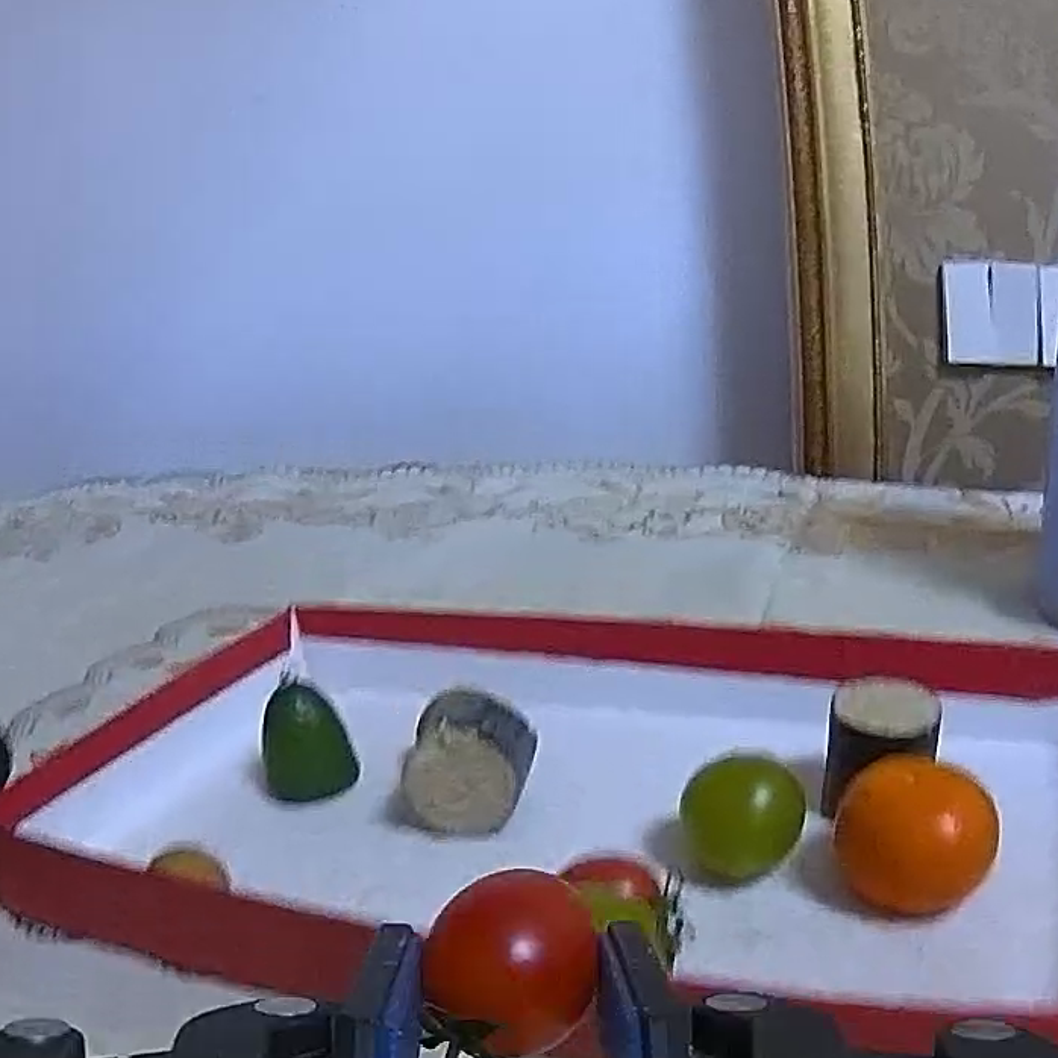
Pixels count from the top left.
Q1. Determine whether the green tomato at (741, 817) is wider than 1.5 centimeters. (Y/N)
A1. Y

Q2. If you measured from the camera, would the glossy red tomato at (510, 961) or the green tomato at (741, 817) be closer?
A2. The glossy red tomato

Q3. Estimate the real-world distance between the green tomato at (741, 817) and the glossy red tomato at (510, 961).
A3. 6.9 inches

